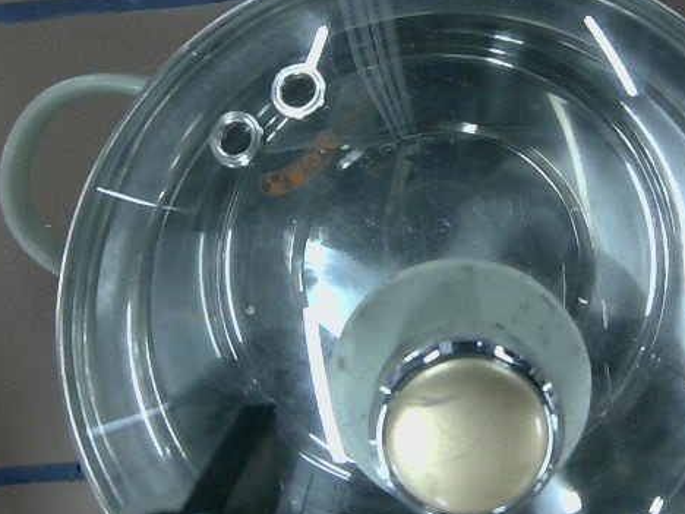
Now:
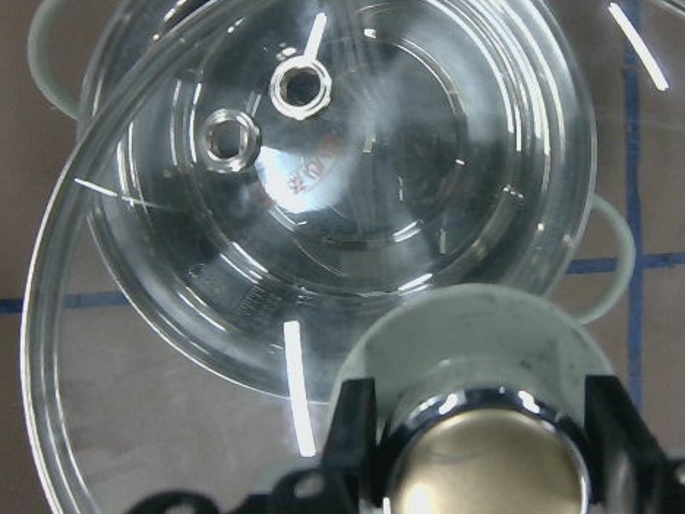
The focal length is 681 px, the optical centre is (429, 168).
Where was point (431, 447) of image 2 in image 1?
moved
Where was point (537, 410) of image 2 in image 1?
moved
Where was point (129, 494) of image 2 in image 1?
out of view
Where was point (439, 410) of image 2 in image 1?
moved
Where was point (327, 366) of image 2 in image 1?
out of view
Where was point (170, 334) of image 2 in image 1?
out of view
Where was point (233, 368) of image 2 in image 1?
out of view
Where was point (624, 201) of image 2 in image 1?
out of view
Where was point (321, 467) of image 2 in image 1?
on the gripper
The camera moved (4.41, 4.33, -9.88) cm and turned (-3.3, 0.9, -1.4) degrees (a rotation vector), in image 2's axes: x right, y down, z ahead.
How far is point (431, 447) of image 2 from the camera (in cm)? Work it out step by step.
Match in image 1: it moved, so can't triangulate
Estimated depth ≈ 13.1 cm
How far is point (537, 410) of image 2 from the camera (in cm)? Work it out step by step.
Match in image 1: it moved, so can't triangulate
Estimated depth ≈ 13.5 cm
